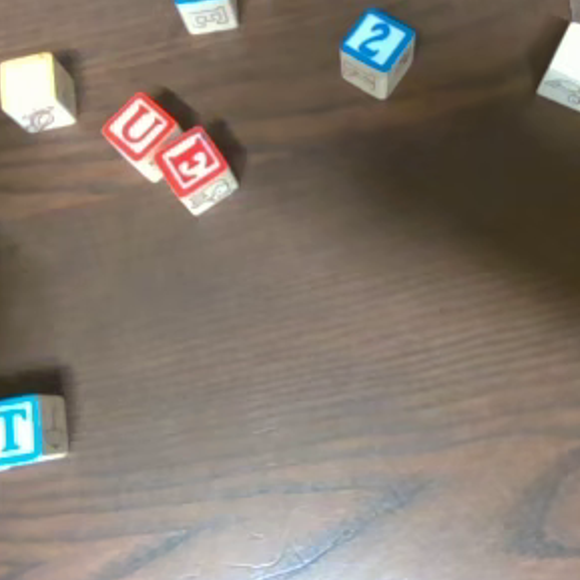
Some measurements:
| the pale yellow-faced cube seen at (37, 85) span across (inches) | 1.6 |
